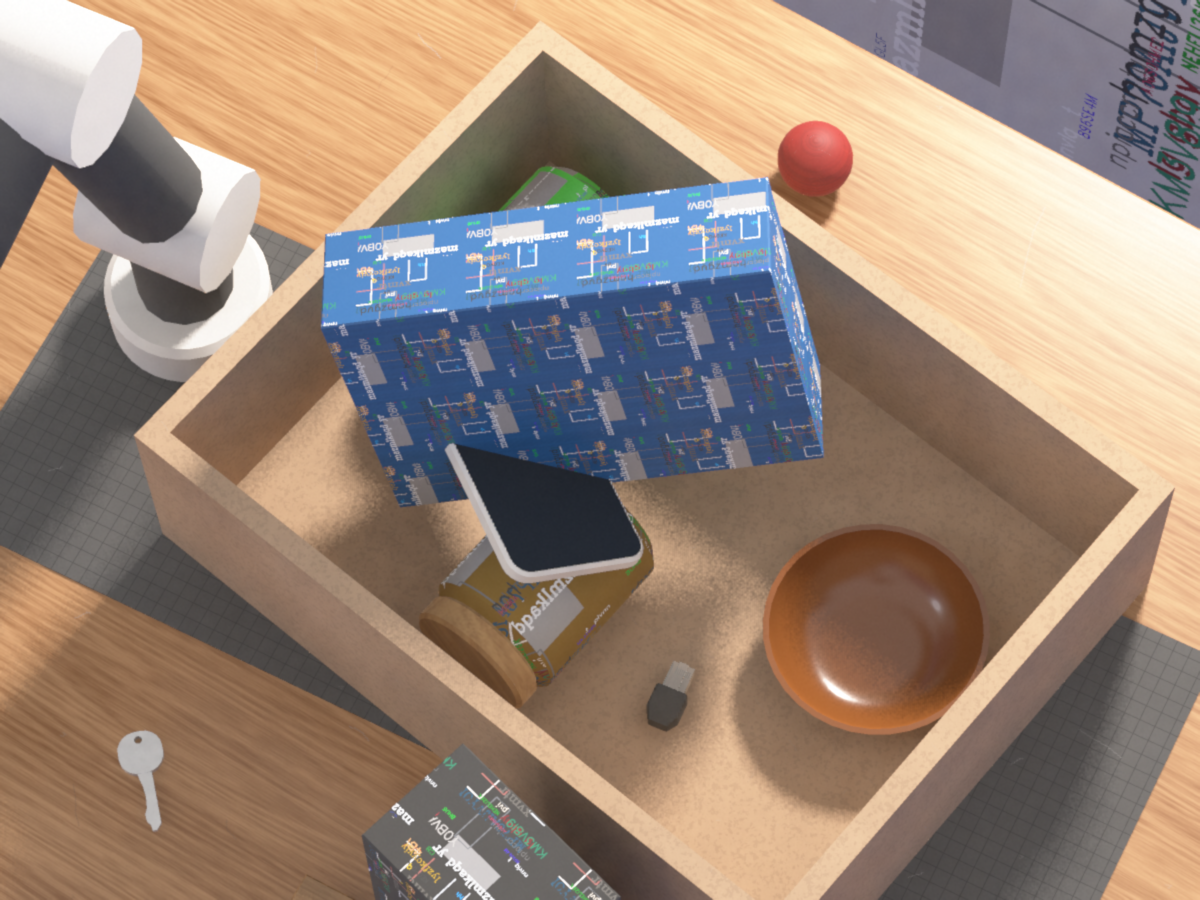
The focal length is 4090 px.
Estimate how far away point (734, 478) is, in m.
2.08
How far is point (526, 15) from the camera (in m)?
2.20
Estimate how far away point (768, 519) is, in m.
2.08
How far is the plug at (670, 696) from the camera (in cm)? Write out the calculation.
True size ≈ 3.5 cm
Opposite edges: (656, 727), (685, 664)
Apparent size = √((685 − 656)² + (727 − 664)²) = 69 px
Depth = focal length × true size / apparent size = 4090 × 3.5 / 69 = 207.5 cm
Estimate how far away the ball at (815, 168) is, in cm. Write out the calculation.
True size ≈ 3.9 cm
Opposite edges: (815, 121), (815, 196)
Apparent size = 196 − 121 = 75 px
Depth = focal length × true size / apparent size = 4090 × 3.9 / 75 = 212.7 cm
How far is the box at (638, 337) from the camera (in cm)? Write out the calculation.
True size ≈ 22.2 cm
Opposite edges: (342, 375), (805, 316)
Apparent size = √((805 − 342)² + (375 − 316)²) = 467 px
Depth = focal length × true size / apparent size = 4090 × 22.2 / 467 = 194.4 cm
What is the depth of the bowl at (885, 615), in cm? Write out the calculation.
True size ≈ 10.9 cm
Opposite edges: (804, 708), (945, 547)
Apparent size = √((945 − 804)² + (708 − 547)²) = 214 px
Depth = focal length × true size / apparent size = 4090 × 10.9 / 214 = 208.3 cm
